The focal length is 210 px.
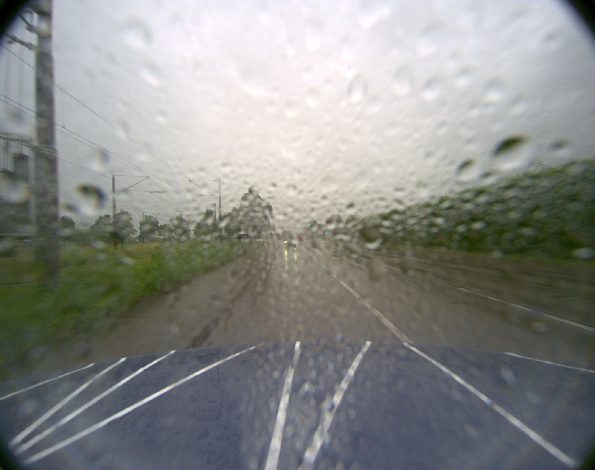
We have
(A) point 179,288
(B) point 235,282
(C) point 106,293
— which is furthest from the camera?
(B) point 235,282

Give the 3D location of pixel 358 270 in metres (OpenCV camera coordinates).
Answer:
(2.69, 1.47, 9.31)

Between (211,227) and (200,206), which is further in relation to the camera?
(211,227)

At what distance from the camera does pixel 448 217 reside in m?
14.2

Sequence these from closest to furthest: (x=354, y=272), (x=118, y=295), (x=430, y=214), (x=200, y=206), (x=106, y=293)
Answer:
1. (x=118, y=295)
2. (x=106, y=293)
3. (x=354, y=272)
4. (x=430, y=214)
5. (x=200, y=206)

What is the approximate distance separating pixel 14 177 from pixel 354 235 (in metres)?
34.8

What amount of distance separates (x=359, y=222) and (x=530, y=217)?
912 inches

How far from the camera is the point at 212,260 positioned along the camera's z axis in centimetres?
938

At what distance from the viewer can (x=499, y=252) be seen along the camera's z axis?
10.8m

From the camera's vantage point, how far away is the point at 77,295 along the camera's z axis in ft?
15.5

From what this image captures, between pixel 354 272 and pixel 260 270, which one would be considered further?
pixel 260 270

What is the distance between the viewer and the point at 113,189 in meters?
18.6

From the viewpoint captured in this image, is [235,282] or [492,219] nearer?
[235,282]

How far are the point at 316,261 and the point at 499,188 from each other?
1032cm

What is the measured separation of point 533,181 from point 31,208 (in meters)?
16.3

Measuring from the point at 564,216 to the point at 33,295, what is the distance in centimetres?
1619

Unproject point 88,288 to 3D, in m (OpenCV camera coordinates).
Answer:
(-5.15, 1.26, 5.12)

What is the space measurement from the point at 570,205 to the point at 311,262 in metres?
10.8

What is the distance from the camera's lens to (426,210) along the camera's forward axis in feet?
54.3

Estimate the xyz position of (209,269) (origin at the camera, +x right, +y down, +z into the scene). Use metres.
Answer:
(-3.59, 1.28, 8.39)

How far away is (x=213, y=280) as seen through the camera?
7.43 m

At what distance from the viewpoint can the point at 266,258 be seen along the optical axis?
14.6 metres

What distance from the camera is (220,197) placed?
21.1 meters
